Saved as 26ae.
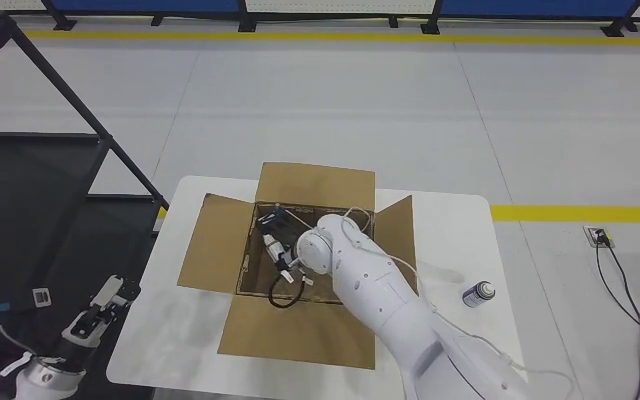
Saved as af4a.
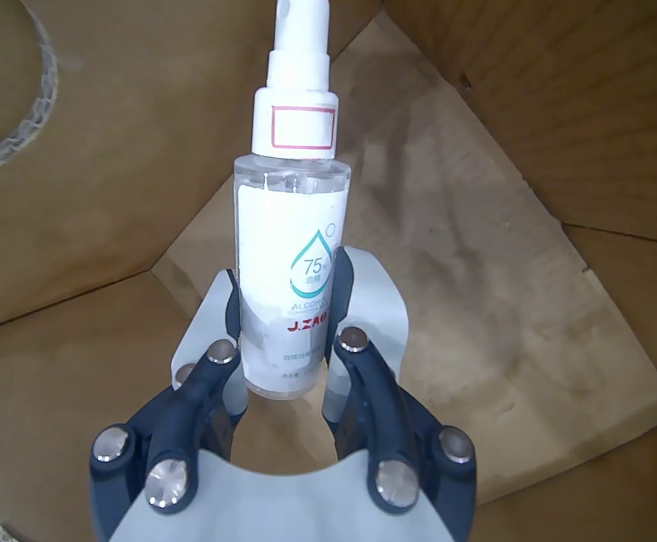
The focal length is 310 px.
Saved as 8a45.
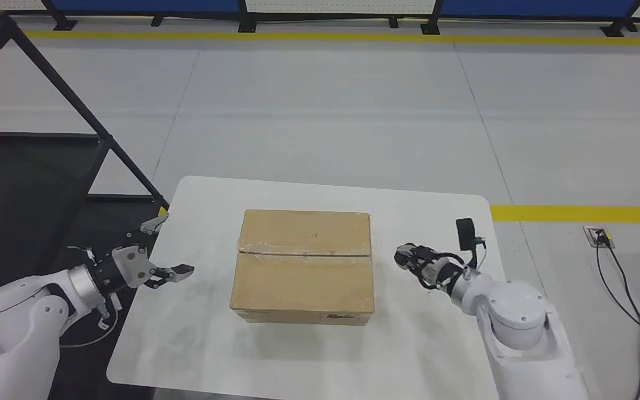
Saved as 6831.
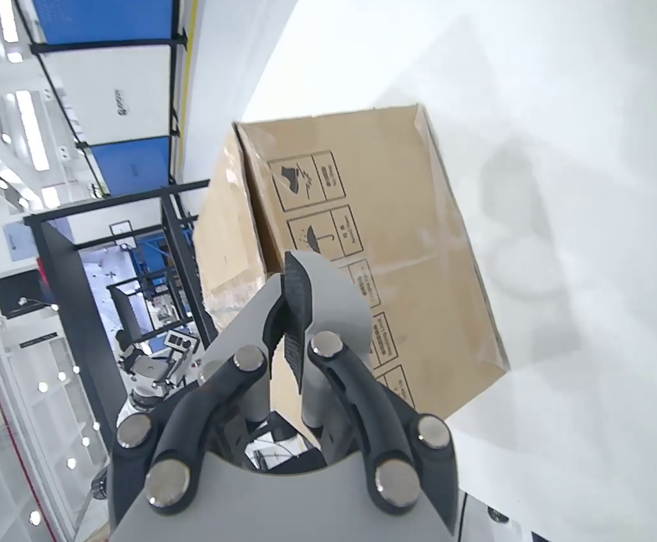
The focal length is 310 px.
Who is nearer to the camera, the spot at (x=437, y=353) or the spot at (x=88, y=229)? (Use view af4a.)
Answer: Going with the spot at (x=88, y=229).
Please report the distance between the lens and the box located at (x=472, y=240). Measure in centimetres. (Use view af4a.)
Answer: Maybe 17.5 cm.
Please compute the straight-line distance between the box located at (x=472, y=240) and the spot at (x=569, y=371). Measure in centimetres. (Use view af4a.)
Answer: Just about 9.6 cm.
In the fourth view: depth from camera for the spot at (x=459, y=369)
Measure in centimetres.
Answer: About 24.4 cm from the camera.
